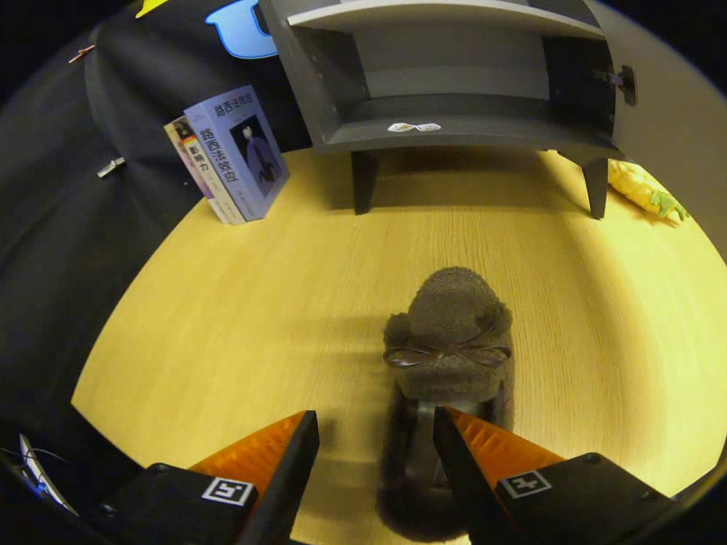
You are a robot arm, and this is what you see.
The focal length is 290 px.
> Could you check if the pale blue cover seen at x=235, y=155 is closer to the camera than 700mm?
Yes.
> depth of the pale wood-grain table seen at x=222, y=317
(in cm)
31.9
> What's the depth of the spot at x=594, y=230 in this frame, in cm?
28.9
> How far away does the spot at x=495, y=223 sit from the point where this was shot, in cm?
33.3
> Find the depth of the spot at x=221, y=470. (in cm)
7.6
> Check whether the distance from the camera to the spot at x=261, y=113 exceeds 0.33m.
Yes.
